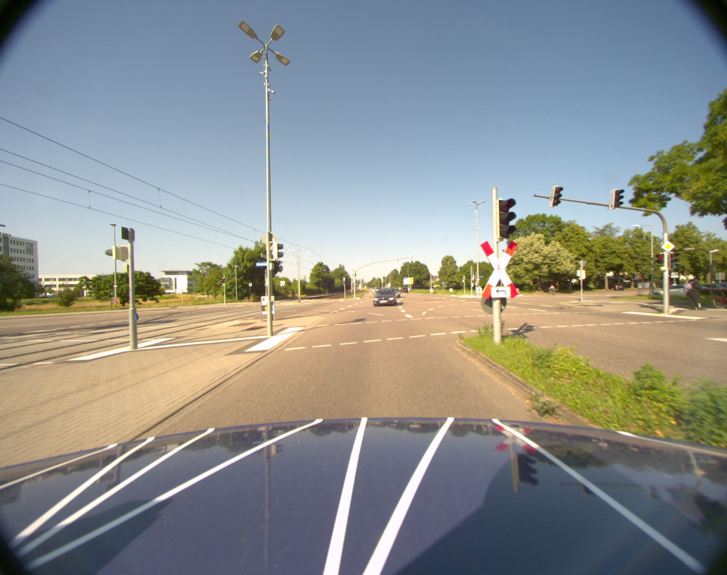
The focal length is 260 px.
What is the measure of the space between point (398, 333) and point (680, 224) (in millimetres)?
85401

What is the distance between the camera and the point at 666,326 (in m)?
10.1

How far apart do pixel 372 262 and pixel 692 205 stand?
32369 millimetres

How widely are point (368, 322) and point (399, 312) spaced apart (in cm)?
435

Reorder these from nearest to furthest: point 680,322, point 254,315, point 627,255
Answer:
point 680,322
point 254,315
point 627,255

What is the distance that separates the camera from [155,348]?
26.7 ft

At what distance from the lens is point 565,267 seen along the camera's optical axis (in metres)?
45.3

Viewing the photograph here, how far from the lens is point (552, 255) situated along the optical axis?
150ft

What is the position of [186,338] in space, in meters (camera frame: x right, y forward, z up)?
(-6.71, 9.61, -1.81)

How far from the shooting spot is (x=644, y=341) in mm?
7161

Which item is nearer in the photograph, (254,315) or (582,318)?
(582,318)

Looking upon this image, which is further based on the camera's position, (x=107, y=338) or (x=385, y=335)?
(x=107, y=338)

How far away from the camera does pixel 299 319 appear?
13843 mm

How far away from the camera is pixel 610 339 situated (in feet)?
24.5

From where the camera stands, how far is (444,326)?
10207mm

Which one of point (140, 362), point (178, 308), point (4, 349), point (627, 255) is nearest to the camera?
point (140, 362)

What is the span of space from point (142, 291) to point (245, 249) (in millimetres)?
16635

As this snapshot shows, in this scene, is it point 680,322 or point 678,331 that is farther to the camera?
point 680,322

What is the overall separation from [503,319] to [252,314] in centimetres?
1669

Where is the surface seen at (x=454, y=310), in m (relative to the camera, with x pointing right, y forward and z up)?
(6.02, 17.21, -1.34)

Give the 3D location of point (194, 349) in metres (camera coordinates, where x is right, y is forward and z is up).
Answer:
(-5.08, 7.60, -1.77)

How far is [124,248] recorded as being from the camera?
23.6 feet

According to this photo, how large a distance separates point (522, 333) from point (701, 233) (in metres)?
87.1
